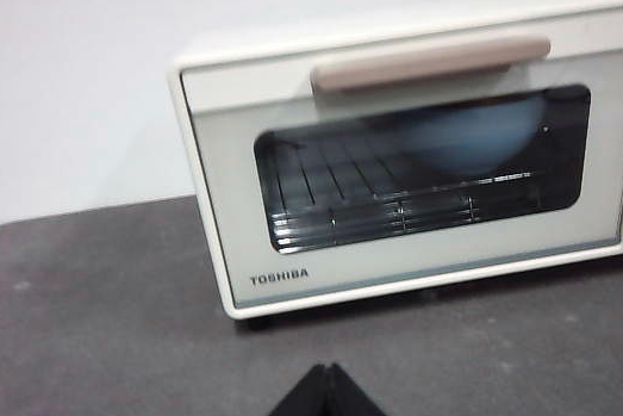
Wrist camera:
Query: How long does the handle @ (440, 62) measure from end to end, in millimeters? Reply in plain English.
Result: The estimate for the length of the handle @ (440, 62) is 136 millimeters.
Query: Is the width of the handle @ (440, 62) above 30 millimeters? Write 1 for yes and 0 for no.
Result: 0
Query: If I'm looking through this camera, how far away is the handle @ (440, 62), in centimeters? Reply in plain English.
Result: The camera sees the handle @ (440, 62) at a depth of 30.5 centimeters.
